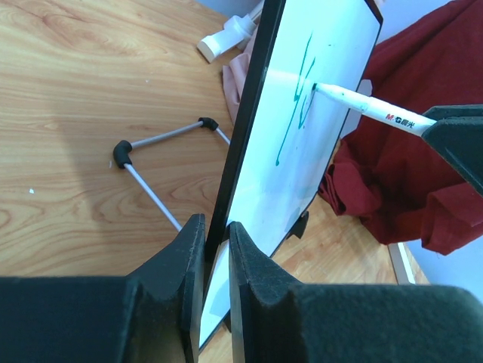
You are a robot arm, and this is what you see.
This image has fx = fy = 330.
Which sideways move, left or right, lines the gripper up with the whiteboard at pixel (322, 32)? right
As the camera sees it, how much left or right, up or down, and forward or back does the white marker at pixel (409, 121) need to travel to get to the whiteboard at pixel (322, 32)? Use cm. left: 5 centimetres, then up: 4 centimetres, then back: 2 centimetres
